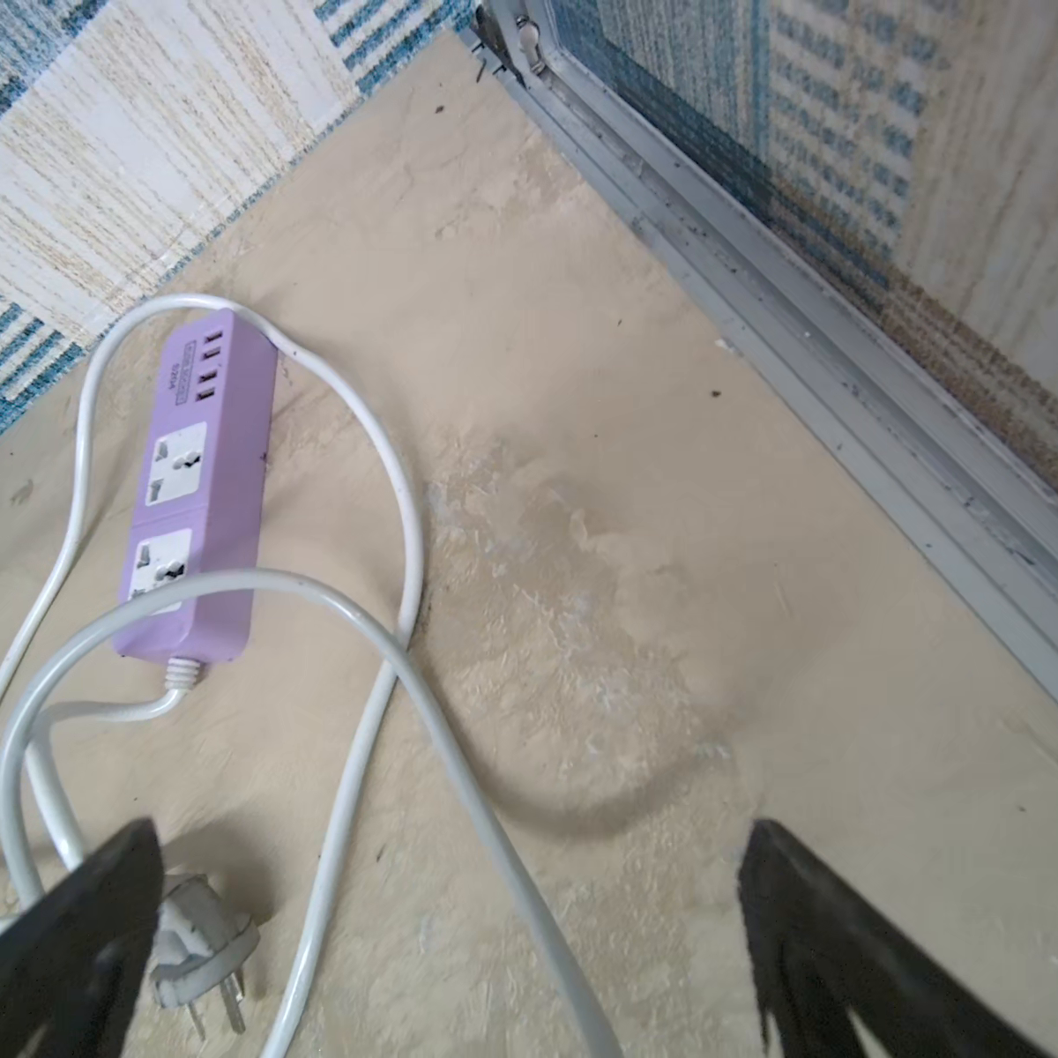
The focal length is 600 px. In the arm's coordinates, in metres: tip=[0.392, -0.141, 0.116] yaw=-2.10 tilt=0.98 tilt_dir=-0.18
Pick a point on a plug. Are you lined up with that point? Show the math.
Plug: at (200, 944)
Spot straight below the gripper: (609, 843)
Error right in the picture ≈ -0.131 m
Error up in the picture ≈ -0.030 m
Picture right, in the arm's axes = (cos(yaw), sin(yaw)) = (cos(-2.10), sin(-2.10)) = (-0.505, -0.863)
Picture up, in the arm's axes = (-sin(yaw), cos(yaw)) = (0.863, -0.505)
Move = error right × picture right + error up × picture up = -0.131 × (-0.505, -0.863) + (-0.030) × (0.863, -0.505) = (0.040, 0.128) m
Target = tip + move = (0.392, -0.141) + (0.040, 0.128) = (0.432, -0.013) m
Distance to move = √(0.040² + 0.128²) = 0.134 m
Lined up (within 0.02 m)? 0.134 ≥ 0.02, so no
